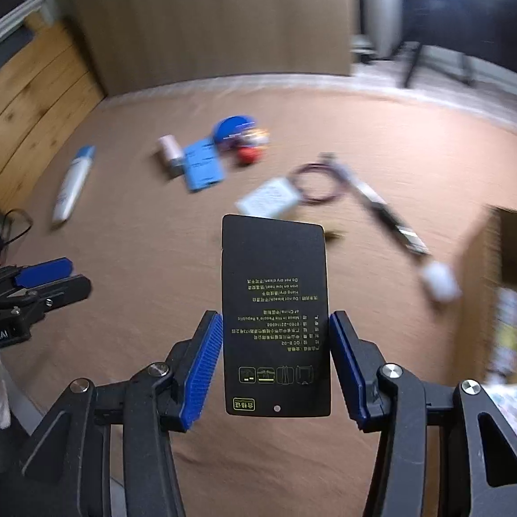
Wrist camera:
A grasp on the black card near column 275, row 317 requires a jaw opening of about 0.044 m.
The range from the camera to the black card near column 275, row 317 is 0.109 m.
